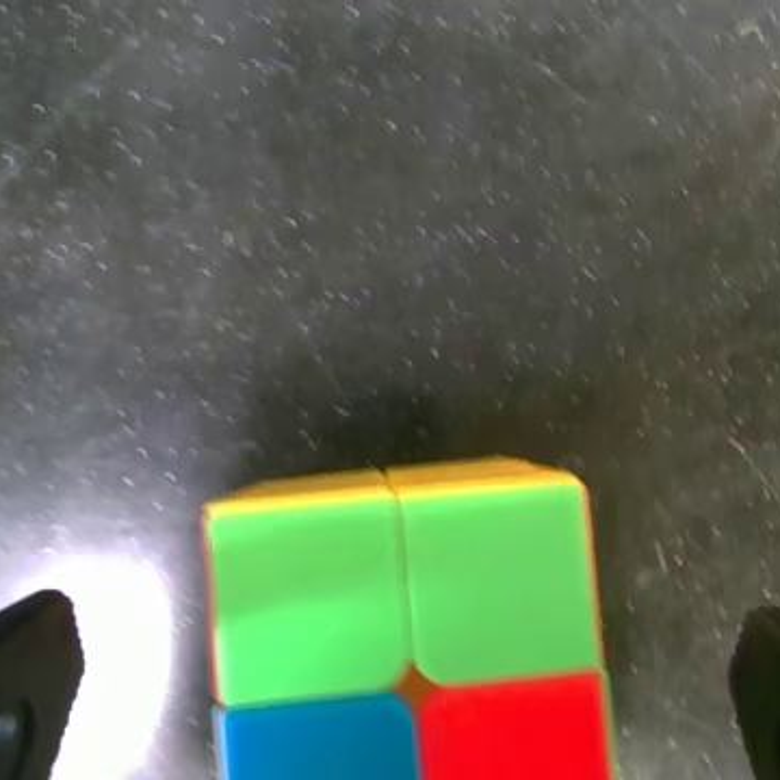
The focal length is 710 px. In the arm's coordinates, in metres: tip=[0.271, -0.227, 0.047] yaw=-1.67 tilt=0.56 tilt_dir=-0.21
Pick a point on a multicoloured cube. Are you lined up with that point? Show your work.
Multicoloured cube: pixel (408, 670)
Spot straight below the gripper: (410, 614)
Offset right in the image: about 0.000 m
Offset up in the image: about -0.005 m
Image right, in the arm's axes = (cos(yaw), sin(yaw)) = (cos(-1.67), sin(-1.67)) = (-0.099, -0.995)
Image up, in the arm's axes = (-sin(yaw), cos(yaw)) = (0.995, -0.099)
Move = offset right * image right + offset up * image up = 0.000 * (-0.099, -0.995) + (-0.005) * (0.995, -0.099) = (-0.005, 0.000) m
Goal = tip + move = (0.271, -0.227) + (-0.005, 0.000) = (0.266, -0.227) m
Length of the move = sqrt((-0.005)^2 + 0.000^2) = 0.005 m
Lined up (within 0.02 m)? 0.005 < 0.02, so yes
